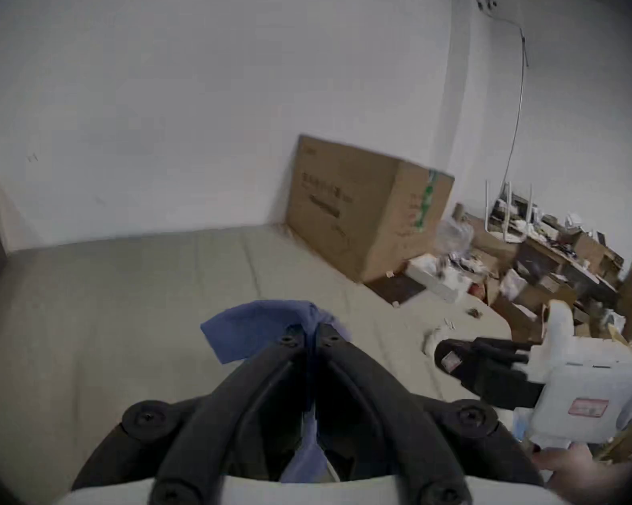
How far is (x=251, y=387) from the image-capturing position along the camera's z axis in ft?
0.214

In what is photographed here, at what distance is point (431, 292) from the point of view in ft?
2.996

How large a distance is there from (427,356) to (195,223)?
1049mm

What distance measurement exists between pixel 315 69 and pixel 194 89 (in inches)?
23.27

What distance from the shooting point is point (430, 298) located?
87.4cm

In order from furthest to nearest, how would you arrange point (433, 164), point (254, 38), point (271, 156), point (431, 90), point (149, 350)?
point (433, 164) → point (431, 90) → point (271, 156) → point (254, 38) → point (149, 350)

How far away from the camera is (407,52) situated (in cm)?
106.4

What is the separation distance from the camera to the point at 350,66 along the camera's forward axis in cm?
94.6

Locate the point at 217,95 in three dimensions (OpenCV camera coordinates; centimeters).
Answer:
(-39.6, -62.8, 70.9)

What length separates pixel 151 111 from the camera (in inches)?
23.24

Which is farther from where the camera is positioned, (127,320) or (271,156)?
(271,156)

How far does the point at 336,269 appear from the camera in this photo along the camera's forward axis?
92.5 centimetres

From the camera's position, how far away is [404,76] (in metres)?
1.172

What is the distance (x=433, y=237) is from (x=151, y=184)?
1.342m

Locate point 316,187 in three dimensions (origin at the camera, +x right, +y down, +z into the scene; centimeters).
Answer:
(0.2, -28.4, 97.3)

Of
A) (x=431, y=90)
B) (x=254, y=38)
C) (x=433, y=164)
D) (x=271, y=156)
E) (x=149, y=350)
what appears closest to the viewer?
(x=149, y=350)

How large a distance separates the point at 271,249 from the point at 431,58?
1912 mm

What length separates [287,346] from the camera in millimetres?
93

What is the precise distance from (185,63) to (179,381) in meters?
1.024

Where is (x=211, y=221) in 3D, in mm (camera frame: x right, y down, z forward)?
(-490, -139, 990)

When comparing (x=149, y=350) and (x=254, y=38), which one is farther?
(x=254, y=38)

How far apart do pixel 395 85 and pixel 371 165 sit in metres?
0.985

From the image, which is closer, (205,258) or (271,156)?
(205,258)
